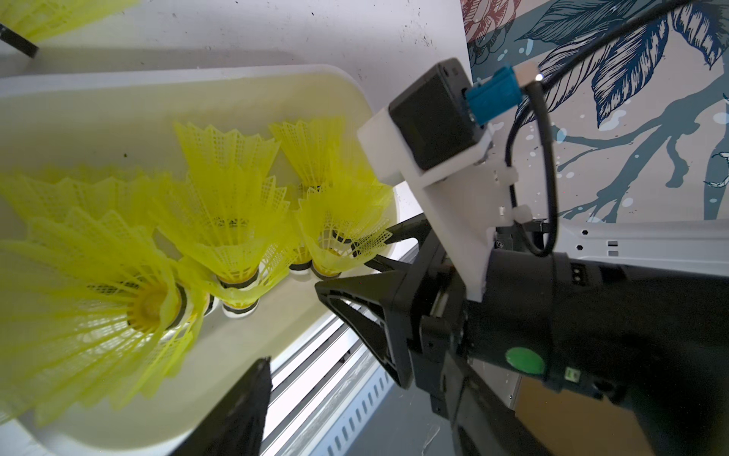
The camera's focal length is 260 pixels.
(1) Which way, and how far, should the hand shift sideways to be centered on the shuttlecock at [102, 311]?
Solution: 12.2 cm to the left
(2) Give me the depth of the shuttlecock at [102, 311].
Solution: ~12.0 cm
